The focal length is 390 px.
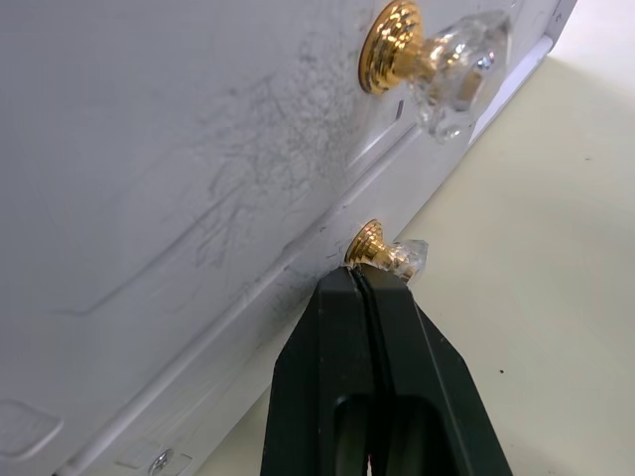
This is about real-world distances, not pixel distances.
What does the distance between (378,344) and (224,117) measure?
4.5cm

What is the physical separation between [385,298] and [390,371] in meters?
0.019

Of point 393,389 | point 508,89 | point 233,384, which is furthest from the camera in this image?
point 508,89

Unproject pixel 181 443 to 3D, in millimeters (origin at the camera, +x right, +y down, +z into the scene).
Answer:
(-28, 43, 80)

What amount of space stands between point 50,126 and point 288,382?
0.174 feet

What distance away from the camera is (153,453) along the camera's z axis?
0.238 feet

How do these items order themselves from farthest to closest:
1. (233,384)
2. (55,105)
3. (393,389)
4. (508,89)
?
(508,89) → (233,384) → (393,389) → (55,105)

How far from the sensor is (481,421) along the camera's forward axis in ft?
0.188

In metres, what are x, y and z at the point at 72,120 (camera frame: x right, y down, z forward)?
(-0.017, -0.008, 0.028)

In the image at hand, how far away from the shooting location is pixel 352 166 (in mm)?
74

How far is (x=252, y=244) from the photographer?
6.0 centimetres

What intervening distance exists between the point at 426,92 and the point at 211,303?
1.77 inches

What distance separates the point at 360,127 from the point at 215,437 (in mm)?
79

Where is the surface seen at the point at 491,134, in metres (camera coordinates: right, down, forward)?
(0.082, -0.048, 0.182)

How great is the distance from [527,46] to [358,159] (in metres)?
0.158

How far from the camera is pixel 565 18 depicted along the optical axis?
19.8cm

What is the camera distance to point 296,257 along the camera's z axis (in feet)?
0.244

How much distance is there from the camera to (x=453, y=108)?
2.20 inches

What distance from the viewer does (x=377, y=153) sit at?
81 millimetres

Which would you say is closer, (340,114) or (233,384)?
(340,114)

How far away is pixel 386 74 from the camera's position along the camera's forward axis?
0.196 feet

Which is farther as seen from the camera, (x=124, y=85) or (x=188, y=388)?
(x=188, y=388)
